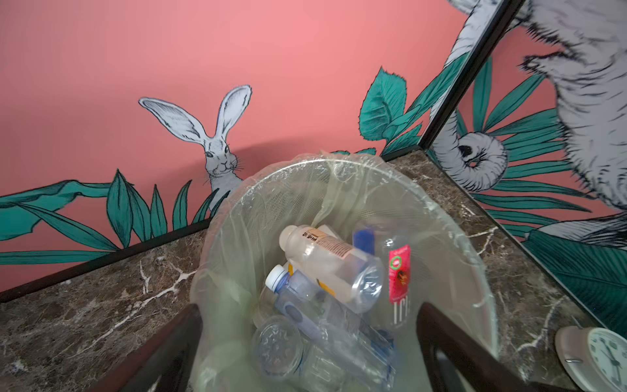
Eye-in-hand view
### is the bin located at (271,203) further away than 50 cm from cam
no

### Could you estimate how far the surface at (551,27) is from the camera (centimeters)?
45.0 cm

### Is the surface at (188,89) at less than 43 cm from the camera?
yes

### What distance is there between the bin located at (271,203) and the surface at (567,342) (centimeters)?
61.6 cm

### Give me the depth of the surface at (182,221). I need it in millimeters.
524 mm

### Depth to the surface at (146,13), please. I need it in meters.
0.263 m

